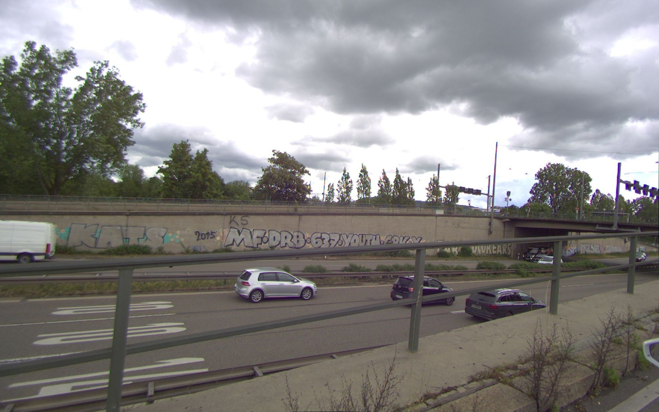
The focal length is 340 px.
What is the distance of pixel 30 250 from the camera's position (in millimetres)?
21515

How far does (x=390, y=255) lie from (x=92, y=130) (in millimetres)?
36623

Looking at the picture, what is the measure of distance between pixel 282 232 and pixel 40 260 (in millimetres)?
19573

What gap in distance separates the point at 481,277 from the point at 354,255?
14057 millimetres

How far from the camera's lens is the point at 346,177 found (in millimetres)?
61167

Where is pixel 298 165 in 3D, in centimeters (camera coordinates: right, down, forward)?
(-461, -564, 4633)

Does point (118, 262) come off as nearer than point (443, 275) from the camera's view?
Yes

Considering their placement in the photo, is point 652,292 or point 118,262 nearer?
point 652,292

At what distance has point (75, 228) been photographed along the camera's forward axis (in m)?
22.8

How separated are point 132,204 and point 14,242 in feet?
44.8

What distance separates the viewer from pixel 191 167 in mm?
38844

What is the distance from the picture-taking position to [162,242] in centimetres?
3012

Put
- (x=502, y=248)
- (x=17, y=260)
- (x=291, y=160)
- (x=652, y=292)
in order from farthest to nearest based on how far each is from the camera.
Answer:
(x=502, y=248) > (x=291, y=160) > (x=17, y=260) > (x=652, y=292)

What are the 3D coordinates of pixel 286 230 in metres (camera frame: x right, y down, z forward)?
(-4.91, 2.29, 36.26)

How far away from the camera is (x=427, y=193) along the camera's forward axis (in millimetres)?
64993

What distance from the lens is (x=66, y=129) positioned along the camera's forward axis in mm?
40032

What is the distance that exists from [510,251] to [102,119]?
2464 inches

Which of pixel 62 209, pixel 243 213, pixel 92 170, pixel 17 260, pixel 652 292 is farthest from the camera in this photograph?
pixel 92 170

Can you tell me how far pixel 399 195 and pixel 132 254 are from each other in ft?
163

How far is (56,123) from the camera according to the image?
116 ft

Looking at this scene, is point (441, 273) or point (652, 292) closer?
point (652, 292)

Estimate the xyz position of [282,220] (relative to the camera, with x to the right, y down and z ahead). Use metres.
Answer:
(-5.27, 1.27, 36.02)

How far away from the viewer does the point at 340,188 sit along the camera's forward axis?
60.9 metres
